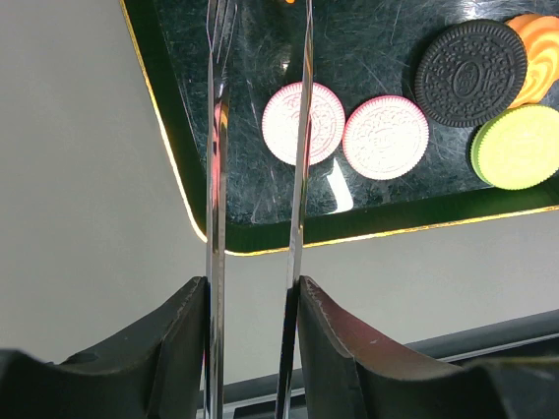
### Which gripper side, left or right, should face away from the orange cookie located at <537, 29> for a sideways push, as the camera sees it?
left

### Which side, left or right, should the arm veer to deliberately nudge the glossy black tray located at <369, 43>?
right

